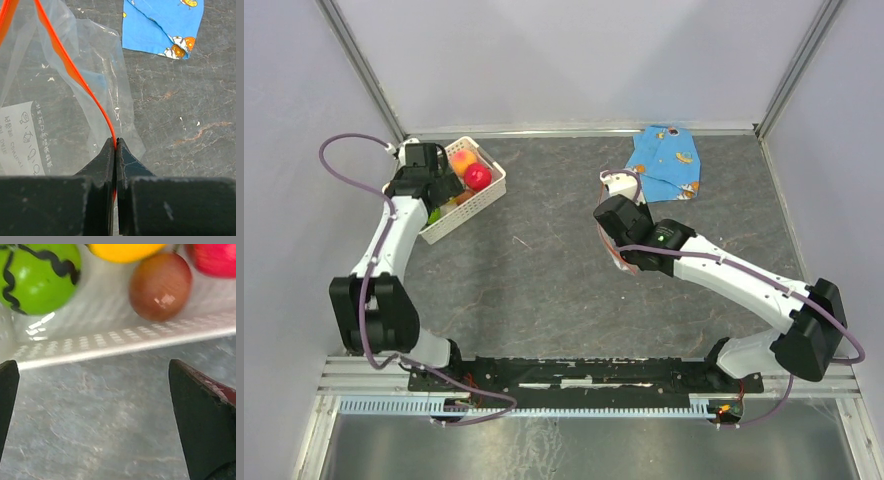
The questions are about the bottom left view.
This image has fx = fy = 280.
- narrower than 3 centimetres, the small brown fruit @ 161,285?
- No
- Give me the range from the camera to the white lattice basket @ 148,342. No need to be exact. Spell it out.
- Twenty-two centimetres
